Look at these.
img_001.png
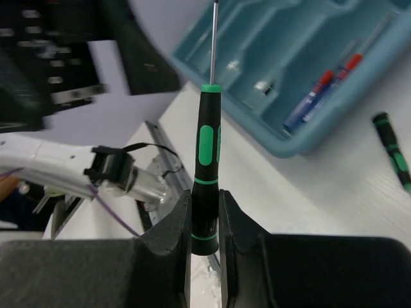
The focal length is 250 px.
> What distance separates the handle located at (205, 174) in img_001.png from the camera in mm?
~133 mm
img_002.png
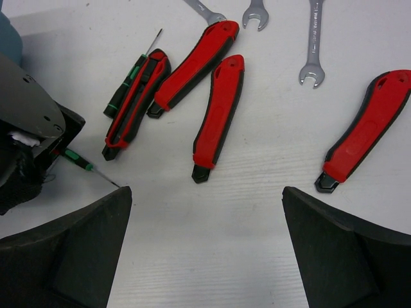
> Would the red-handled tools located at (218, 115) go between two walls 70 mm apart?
Yes
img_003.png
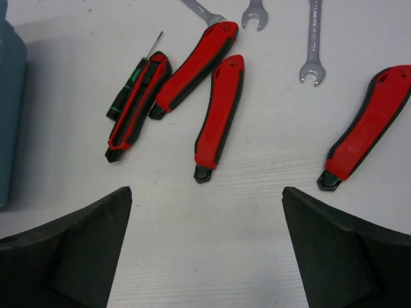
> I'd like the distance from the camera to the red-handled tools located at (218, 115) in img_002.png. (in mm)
~290 mm
